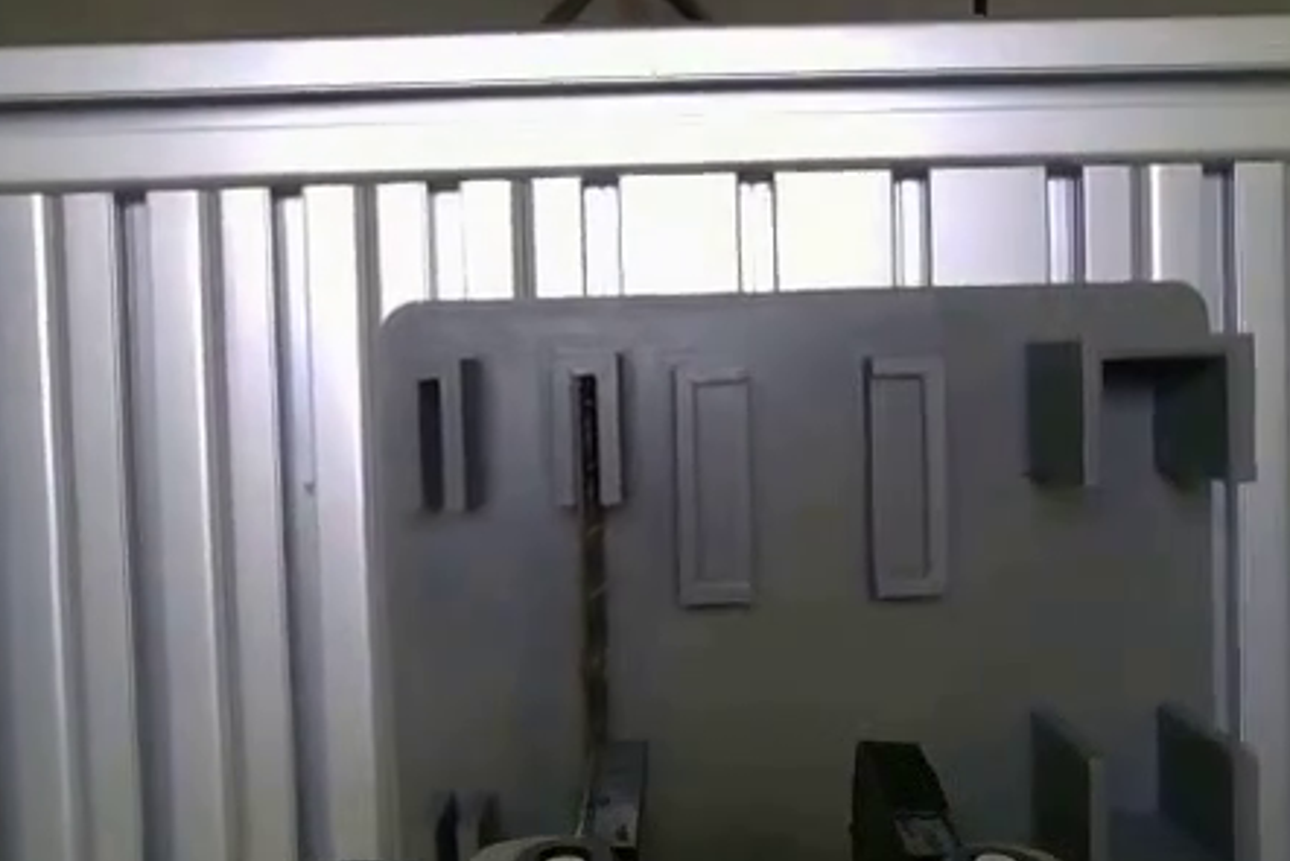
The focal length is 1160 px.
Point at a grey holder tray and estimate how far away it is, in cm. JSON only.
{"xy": [906, 515], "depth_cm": 27.9}
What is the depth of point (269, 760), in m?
0.29
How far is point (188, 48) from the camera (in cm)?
28.7
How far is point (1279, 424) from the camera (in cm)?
29.5
